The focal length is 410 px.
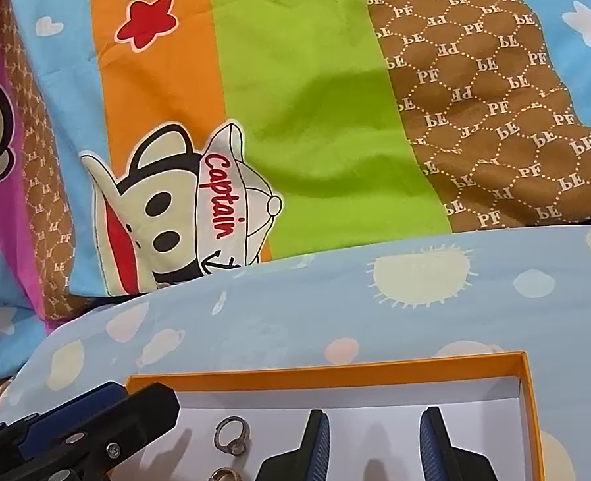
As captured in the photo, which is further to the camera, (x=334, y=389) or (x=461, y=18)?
(x=461, y=18)

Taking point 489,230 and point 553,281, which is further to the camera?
point 489,230

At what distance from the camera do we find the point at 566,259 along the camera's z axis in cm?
20.8

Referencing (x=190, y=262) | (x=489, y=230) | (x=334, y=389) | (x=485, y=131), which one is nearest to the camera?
(x=334, y=389)

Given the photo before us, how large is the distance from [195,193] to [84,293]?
184 mm

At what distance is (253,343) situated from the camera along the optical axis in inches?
9.77

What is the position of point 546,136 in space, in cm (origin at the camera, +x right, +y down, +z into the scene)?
(17.5, -8.5, 25.0)

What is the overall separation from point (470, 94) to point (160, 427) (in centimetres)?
31.6

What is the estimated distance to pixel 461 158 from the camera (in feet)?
0.945

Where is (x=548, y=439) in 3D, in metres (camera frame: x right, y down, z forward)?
(0.101, 0.078, 0.127)

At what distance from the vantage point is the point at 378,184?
329 mm

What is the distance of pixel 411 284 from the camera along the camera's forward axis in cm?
24.1

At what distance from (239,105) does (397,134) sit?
0.468ft

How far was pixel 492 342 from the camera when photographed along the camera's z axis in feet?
0.596

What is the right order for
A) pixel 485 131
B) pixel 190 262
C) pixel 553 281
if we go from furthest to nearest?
pixel 190 262 > pixel 485 131 > pixel 553 281

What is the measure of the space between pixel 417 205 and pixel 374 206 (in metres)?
0.035

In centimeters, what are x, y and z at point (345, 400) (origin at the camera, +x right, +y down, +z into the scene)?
(2.2, 7.4, 17.8)

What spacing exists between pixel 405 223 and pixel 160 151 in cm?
24.1

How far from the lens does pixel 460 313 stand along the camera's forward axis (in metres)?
0.206

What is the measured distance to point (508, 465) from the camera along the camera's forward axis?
0.413 feet

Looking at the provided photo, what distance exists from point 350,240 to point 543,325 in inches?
7.04

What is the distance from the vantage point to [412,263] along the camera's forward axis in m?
0.256

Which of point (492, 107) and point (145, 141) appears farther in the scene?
point (145, 141)
